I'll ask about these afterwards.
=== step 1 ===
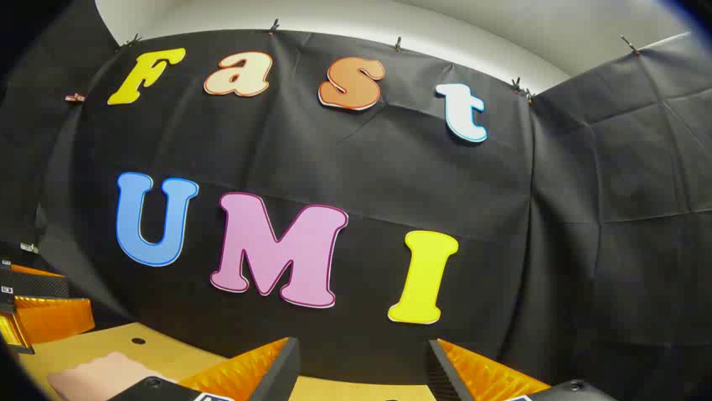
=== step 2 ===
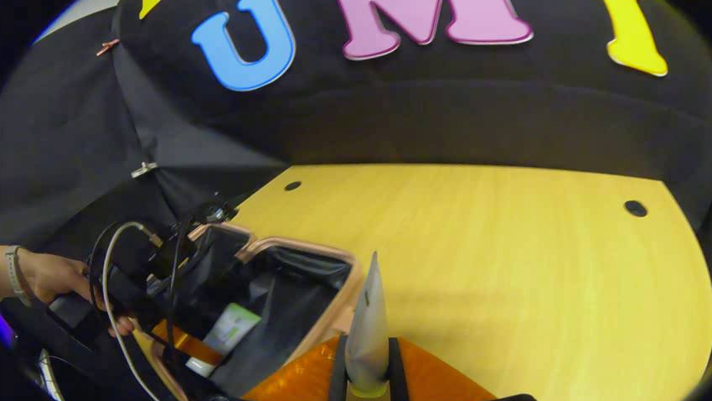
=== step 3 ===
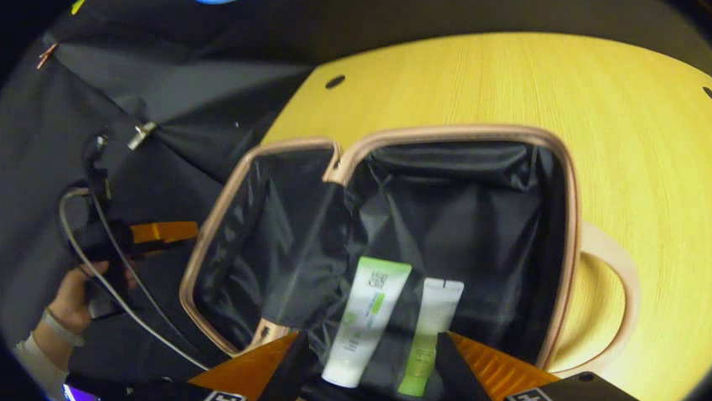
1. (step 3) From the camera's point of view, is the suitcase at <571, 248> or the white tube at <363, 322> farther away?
white tube
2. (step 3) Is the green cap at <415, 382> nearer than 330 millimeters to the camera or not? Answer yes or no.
Yes.
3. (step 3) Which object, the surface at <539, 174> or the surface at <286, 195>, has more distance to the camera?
surface at <286, 195>
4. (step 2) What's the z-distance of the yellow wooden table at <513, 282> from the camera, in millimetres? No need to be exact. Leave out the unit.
307
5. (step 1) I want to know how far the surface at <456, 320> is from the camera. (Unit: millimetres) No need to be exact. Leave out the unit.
684
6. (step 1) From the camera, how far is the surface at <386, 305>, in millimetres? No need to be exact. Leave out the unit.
677
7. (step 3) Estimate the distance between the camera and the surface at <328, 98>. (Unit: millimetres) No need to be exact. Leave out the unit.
554
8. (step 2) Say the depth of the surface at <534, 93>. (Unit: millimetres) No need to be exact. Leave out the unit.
381
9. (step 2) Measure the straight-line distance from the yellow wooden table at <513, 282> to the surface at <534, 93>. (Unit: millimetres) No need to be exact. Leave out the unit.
384
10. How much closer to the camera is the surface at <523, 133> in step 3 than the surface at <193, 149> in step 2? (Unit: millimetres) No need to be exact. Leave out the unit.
539
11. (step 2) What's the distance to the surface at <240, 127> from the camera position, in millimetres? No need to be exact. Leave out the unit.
708
